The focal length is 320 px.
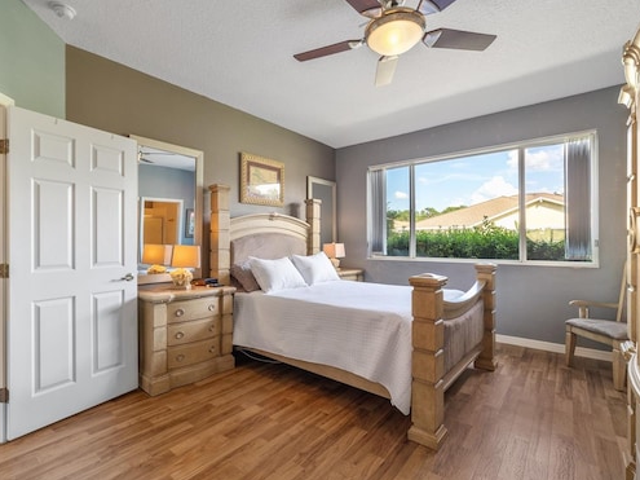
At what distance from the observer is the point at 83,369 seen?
7.15 feet

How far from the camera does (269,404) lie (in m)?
2.37

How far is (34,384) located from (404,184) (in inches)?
180

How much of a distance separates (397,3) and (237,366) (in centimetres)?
321

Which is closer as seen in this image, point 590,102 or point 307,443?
point 307,443

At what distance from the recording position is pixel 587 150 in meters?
3.54

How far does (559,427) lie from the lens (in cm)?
214

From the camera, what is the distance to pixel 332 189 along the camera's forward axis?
5.36 m

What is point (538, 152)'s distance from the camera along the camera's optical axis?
385cm

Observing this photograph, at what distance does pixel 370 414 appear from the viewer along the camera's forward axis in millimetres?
2281

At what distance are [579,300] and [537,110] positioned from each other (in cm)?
213

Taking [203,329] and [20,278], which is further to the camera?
[203,329]

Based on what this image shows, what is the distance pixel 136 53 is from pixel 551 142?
430 centimetres

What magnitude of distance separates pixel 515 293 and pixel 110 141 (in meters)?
4.38

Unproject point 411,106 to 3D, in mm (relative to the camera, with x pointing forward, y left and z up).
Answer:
(3795, -1050, 1542)

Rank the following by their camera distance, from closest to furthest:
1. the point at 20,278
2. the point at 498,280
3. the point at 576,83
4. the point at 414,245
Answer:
the point at 20,278 → the point at 576,83 → the point at 498,280 → the point at 414,245

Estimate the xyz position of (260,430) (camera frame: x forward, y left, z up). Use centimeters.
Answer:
(203, 39, -123)

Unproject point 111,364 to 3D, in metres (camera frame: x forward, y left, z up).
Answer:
(2.35, 1.59, -0.95)

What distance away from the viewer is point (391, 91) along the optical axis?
11.1 feet

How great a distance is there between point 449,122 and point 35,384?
4898 millimetres

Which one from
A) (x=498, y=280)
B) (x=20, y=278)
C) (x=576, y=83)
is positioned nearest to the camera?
(x=20, y=278)

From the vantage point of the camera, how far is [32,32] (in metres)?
2.11

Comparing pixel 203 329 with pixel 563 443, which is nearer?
pixel 563 443
